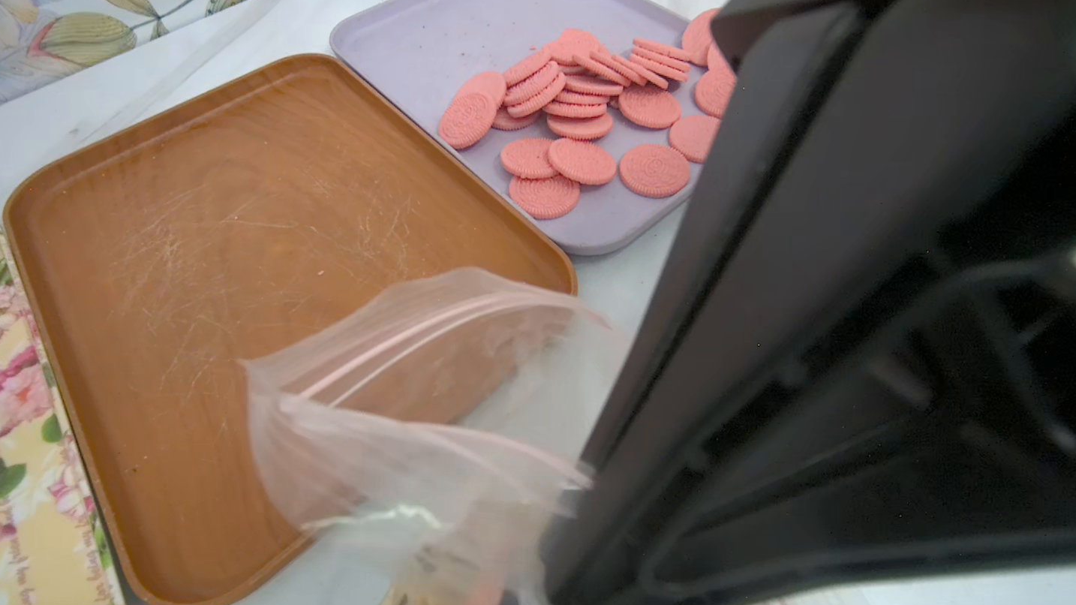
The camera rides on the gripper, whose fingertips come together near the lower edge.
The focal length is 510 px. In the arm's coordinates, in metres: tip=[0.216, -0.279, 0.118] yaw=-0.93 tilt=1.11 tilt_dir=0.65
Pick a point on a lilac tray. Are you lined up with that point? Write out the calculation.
Lilac tray: at (474, 20)
Where the gripper would land if lowered straight down: (546, 600)
Offset right in the image ≈ -0.059 m
Offset up in the image ≈ 0.417 m
Image right, in the arm's axes = (cos(yaw), sin(yaw)) = (cos(-0.93), sin(-0.93)) = (0.598, -0.802)
Image up, in the arm's axes = (-sin(yaw), cos(yaw)) = (0.802, 0.598)
Move = offset right × image right + offset up × image up = -0.059 × (0.598, -0.802) + 0.417 × (0.802, 0.598) = (0.299, 0.297) m
Goal = tip + move = (0.216, -0.279) + (0.299, 0.297) = (0.515, 0.018) m
Distance to move = √(0.299² + 0.297²) = 0.421 m
Lined up (within 0.02 m)? 0.421 ≥ 0.02, so no
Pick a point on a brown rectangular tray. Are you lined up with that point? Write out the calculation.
Brown rectangular tray: at (224, 227)
Where the gripper would land if lowered straight down: (546, 600)
Offset right in the image ≈ -0.190 m
Offset up in the image ≈ 0.202 m
Image right, in the arm's axes = (cos(yaw), sin(yaw)) = (cos(-0.93), sin(-0.93)) = (0.598, -0.802)
Image up, in the arm's axes = (-sin(yaw), cos(yaw)) = (0.802, 0.598)
Move = offset right × image right + offset up × image up = -0.190 × (0.598, -0.802) + 0.202 × (0.802, 0.598) = (0.048, 0.273) m
Goal = tip + move = (0.216, -0.279) + (0.048, 0.273) = (0.264, -0.006) m
Distance to move = √(0.048² + 0.273²) = 0.277 m
Lined up (within 0.02 m)? 0.277 ≥ 0.02, so no
